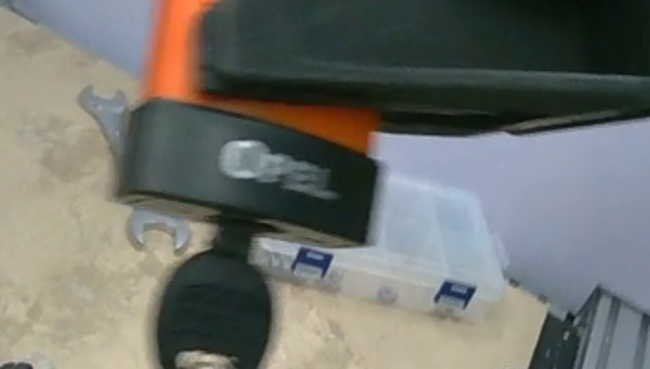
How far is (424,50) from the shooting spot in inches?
5.38

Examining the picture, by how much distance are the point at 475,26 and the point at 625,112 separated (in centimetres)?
3.2

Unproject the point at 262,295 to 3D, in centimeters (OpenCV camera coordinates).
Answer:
(-1.1, 1.9, 13.2)

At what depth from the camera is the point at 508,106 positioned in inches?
5.55

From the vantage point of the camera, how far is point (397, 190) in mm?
687

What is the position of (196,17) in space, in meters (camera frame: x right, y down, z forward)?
(-0.021, -0.026, 0.128)

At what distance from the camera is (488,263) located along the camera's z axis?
643 mm

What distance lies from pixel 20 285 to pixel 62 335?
5.1cm

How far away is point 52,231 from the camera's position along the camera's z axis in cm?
57.0

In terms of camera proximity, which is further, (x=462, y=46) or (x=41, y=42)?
(x=41, y=42)

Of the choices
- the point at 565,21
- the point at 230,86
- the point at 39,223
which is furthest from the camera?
the point at 39,223

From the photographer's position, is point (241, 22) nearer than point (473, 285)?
Yes

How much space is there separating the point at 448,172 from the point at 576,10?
60.5 centimetres

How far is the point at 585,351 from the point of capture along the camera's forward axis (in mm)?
660

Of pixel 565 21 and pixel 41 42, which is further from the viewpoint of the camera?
pixel 41 42

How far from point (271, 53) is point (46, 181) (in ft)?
1.750

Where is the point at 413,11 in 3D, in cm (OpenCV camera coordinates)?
(1.5, -2.9, 13.7)

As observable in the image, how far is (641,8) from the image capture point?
0.144 meters

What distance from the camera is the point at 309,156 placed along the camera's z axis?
131mm

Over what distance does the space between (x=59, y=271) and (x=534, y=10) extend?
46.3cm

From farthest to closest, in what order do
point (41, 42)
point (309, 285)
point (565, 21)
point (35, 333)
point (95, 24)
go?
point (95, 24), point (41, 42), point (309, 285), point (35, 333), point (565, 21)

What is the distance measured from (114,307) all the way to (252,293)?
0.426 metres

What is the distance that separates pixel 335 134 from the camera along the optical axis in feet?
0.442
